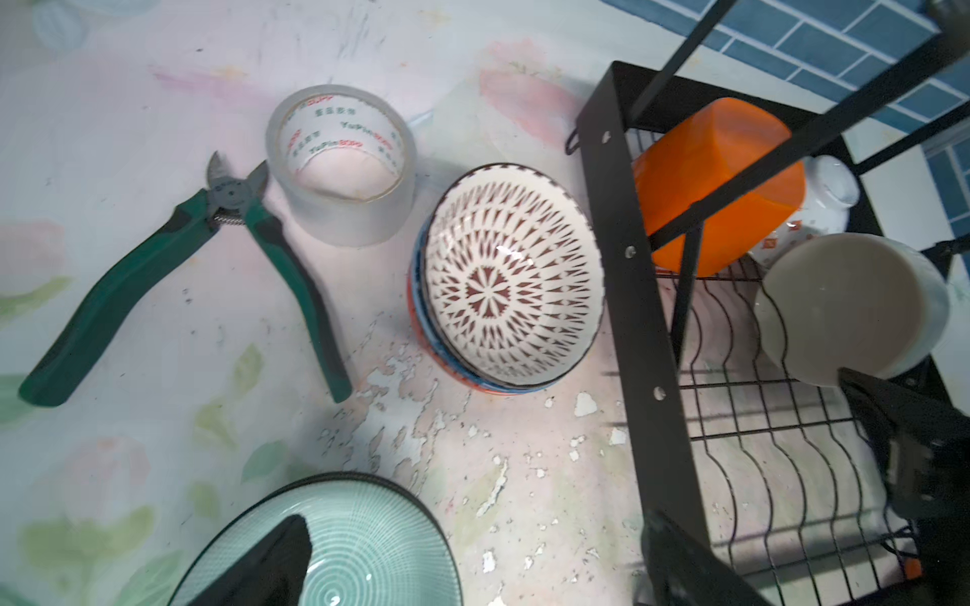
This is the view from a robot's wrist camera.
1. If the rack at pixel x=786, y=510 were pushed directly away from the centre of the photo, which way would it move in the image, left or right?
Right.
2. Would tapping the rack at pixel x=786, y=510 from the right move it closer to the middle of the image?
Yes.
3. Hit the plain pale bowl at pixel x=857, y=301 sideways toward the nearest side edge of the frame. Which way is that, left or right?
Right.
